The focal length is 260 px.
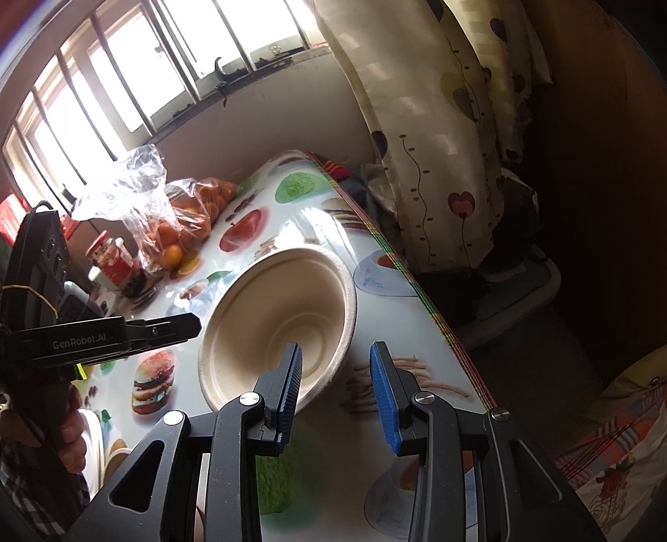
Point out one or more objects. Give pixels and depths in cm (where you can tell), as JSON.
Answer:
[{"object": "barred window", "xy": [125, 83]}, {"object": "red jar", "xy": [112, 258], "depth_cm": 33.6}, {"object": "white plate", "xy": [91, 437]}]

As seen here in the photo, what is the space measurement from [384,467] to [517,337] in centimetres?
57.0

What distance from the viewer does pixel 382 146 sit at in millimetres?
333

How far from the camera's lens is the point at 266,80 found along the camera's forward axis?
0.423 metres

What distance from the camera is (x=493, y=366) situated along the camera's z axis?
19.31 inches

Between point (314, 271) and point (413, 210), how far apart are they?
254 millimetres

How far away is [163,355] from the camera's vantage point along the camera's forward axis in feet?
0.844

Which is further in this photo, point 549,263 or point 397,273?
point 549,263

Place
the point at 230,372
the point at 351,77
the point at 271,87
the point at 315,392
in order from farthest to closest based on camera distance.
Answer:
1. the point at 271,87
2. the point at 351,77
3. the point at 230,372
4. the point at 315,392

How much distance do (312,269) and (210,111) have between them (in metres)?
0.528

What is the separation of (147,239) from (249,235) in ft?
0.671

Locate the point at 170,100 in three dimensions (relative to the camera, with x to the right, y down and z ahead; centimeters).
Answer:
(-41.8, -47.1, 43.4)

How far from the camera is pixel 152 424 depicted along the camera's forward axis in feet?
0.648

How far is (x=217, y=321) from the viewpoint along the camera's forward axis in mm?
192

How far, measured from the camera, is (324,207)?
0.300 meters

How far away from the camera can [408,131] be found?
11.88 inches

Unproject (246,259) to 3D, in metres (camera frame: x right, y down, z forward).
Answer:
(-0.108, -0.030, 0.309)

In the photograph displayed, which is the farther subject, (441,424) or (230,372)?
(230,372)
